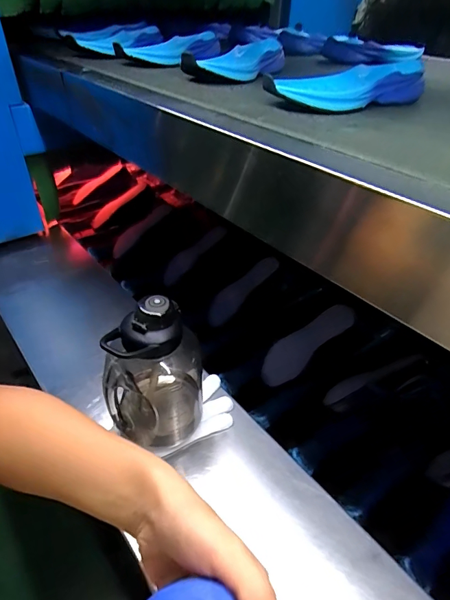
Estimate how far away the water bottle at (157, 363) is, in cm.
51.9
